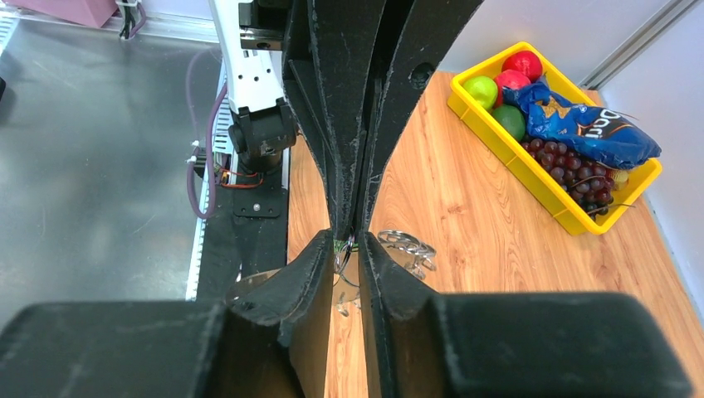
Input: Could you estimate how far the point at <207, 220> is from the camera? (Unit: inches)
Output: 20.5
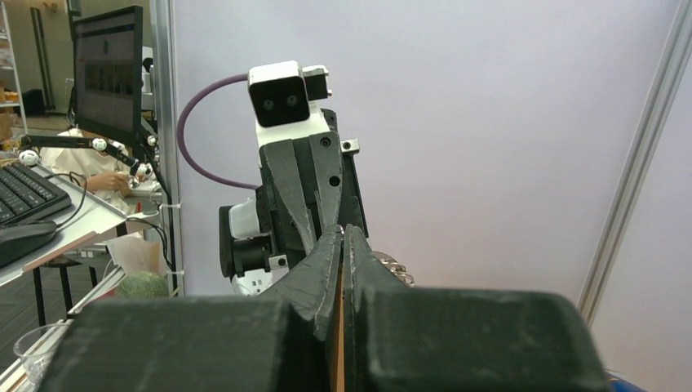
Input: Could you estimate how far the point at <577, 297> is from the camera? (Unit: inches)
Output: 35.7
